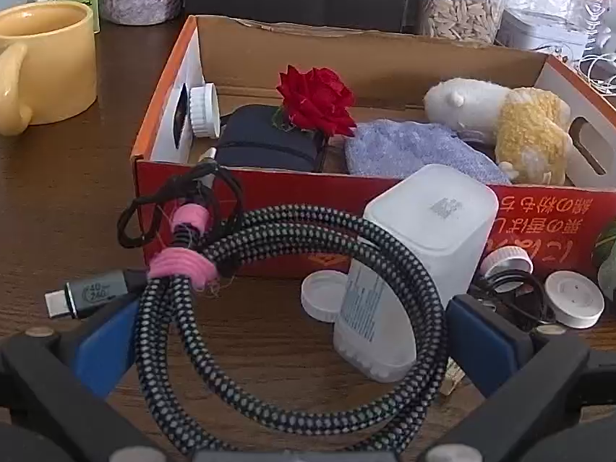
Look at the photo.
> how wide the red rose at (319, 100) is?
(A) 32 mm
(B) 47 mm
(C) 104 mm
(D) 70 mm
B
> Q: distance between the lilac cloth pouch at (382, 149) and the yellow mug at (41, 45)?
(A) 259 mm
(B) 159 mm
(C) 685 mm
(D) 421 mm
A
